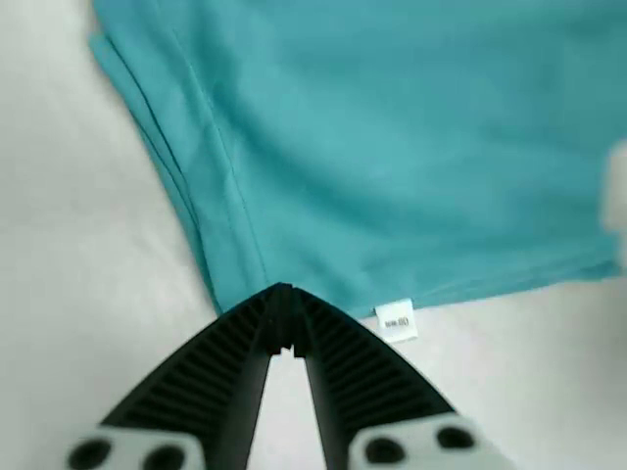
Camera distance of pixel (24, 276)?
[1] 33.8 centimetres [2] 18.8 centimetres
[2] 18.8 centimetres
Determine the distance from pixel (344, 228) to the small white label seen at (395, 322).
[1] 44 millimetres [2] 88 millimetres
[1] 44 millimetres
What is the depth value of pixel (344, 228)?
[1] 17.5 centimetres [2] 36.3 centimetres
[1] 17.5 centimetres
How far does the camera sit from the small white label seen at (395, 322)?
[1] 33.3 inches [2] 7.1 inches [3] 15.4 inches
[2] 7.1 inches
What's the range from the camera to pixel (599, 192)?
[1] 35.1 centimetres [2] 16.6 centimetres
[2] 16.6 centimetres
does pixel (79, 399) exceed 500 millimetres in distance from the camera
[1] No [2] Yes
[1] No
